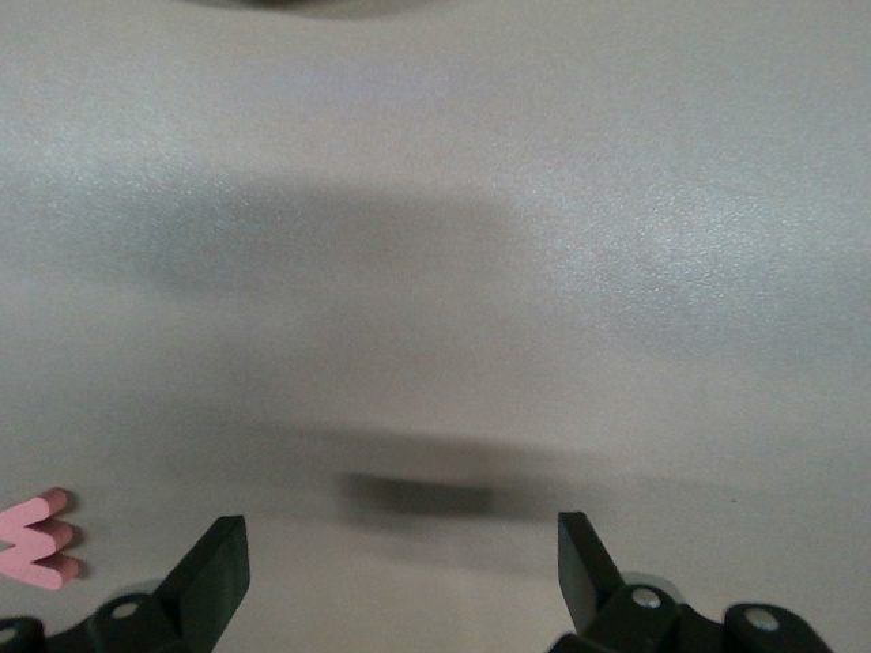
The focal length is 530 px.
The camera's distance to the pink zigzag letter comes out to 18.7 cm.
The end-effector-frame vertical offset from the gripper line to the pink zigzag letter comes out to 1.8 cm down.
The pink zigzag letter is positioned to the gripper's left.
